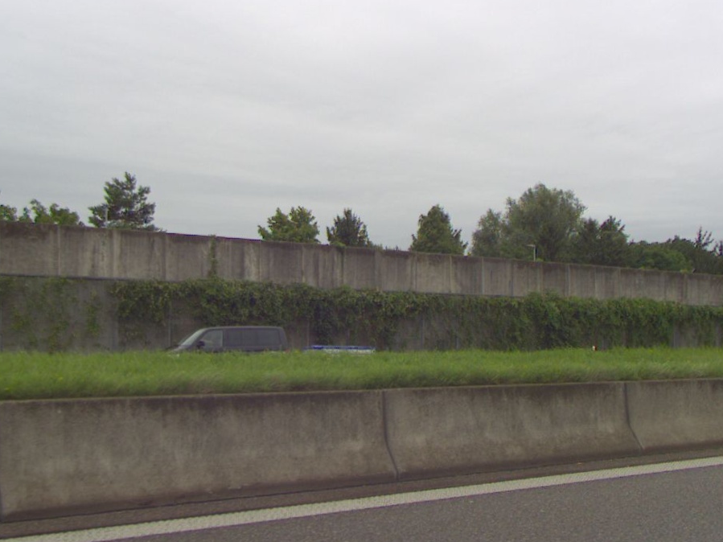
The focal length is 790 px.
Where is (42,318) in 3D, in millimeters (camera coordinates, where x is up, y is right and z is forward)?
(-1975, -13784, 33162)

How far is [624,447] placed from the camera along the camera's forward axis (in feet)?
30.0

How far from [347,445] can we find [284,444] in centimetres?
68

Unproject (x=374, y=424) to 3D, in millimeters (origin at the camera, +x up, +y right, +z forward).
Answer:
(-1386, 109, 7423)

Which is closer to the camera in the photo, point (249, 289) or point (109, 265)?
point (109, 265)

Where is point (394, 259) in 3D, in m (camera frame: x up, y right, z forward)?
(0.60, 1.76, 44.69)

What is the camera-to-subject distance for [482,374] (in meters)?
8.51

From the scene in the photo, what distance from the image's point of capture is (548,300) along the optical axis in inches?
1961

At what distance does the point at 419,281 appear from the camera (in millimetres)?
45676

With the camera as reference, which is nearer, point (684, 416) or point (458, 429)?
point (458, 429)

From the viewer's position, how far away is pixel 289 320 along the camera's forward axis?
4008cm

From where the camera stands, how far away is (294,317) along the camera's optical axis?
40250mm

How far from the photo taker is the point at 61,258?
34138 millimetres

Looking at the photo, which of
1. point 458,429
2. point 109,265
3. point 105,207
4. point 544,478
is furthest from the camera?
point 105,207

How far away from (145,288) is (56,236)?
14.6 feet

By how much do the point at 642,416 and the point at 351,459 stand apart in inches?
167

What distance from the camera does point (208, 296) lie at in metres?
37.2

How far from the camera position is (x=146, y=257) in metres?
36.4

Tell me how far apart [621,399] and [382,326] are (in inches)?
1326

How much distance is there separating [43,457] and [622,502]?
15.2 ft

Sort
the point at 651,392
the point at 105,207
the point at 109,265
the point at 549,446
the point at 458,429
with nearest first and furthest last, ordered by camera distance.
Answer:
1. the point at 458,429
2. the point at 549,446
3. the point at 651,392
4. the point at 109,265
5. the point at 105,207

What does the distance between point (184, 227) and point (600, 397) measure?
100 ft

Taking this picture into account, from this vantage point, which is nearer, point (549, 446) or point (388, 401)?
point (388, 401)
